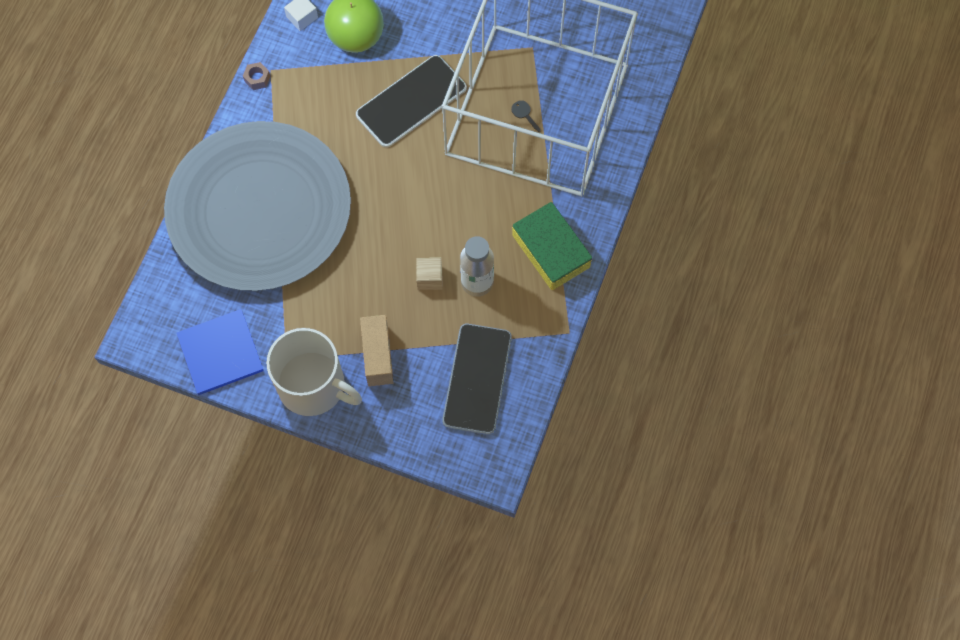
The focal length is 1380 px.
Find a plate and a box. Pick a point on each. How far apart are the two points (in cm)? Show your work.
Plate: at (257, 205), depth ≈ 186.6 cm
Box: at (376, 350), depth ≈ 175.1 cm
Gap in the image plane ≈ 25.7 cm
Depth gap = 186.6 - 175.1 = 11.5 cm
Distance = √(gap in the image plane² + depth gap²) = √(25.7² + 11.5²) = 28.2 cm
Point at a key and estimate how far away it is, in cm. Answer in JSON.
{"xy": [524, 112], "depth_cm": 191.6}
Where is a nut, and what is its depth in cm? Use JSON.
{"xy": [253, 70], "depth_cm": 193.3}
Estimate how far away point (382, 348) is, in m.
1.75
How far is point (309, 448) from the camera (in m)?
2.42
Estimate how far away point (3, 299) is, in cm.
251.6
